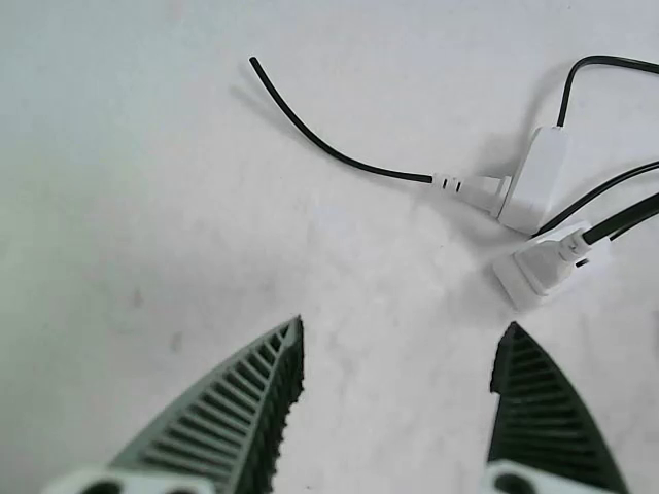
<question>Guess how far the plug at pixel [484, 187] is from the lens. I need it in centimetres.</question>
<answer>23.4 centimetres</answer>
<question>Tell me the distance from the camera to the socket block at pixel [541, 180]. I need it in centimetres.</question>
<answer>22.3 centimetres</answer>
<question>the depth at the spot at [373, 197]? I need it in centimetres.</question>
<answer>25.3 centimetres</answer>
<question>hey which is further back, the spot at [546, 167] or the spot at [222, 101]</question>
<answer>The spot at [222, 101]</answer>
<question>Please determine how far apart the plug at pixel [484, 187] and the socket block at pixel [541, 180] are. I need it in centimetres.</question>
<answer>2.6 centimetres</answer>
